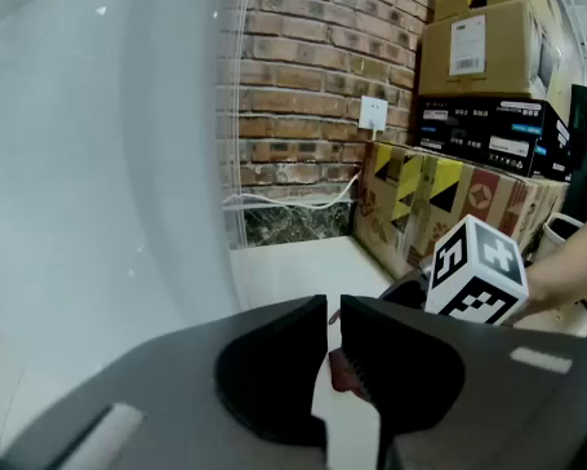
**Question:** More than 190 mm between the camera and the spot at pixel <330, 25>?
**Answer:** yes

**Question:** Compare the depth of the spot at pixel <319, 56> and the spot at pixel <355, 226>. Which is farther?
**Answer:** the spot at pixel <355, 226>

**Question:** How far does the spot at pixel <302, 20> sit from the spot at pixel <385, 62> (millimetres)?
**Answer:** 250 mm

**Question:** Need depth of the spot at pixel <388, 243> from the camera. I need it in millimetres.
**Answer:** 426 mm

